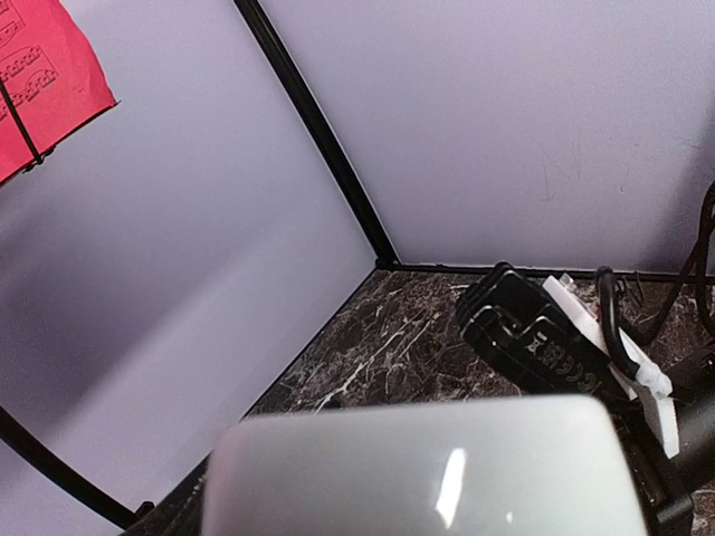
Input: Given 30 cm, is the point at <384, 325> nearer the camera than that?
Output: no
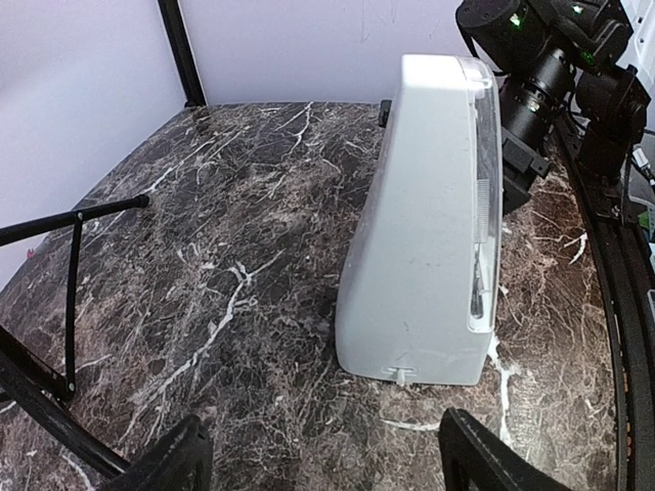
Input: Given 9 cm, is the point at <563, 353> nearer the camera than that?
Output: no
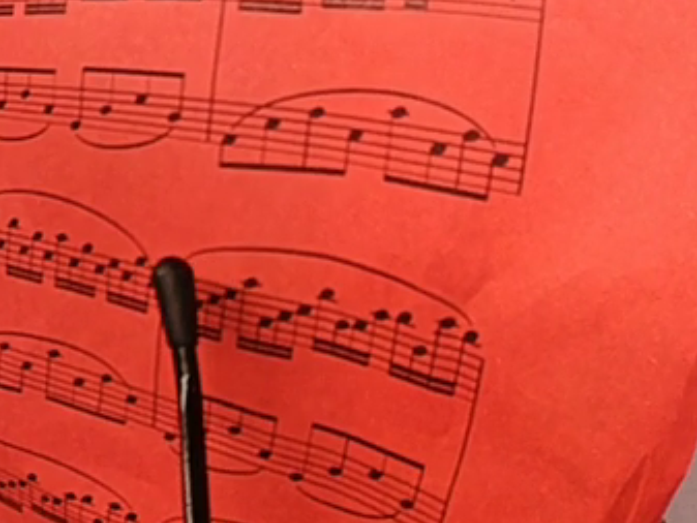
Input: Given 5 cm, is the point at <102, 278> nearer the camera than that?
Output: no
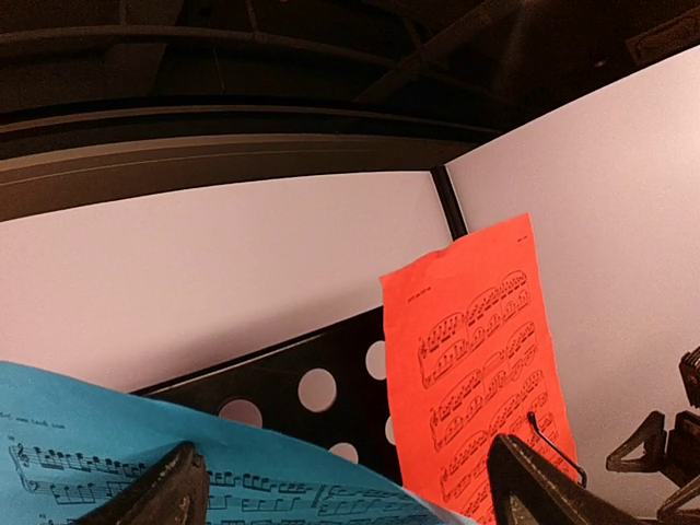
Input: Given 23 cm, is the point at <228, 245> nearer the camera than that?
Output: no
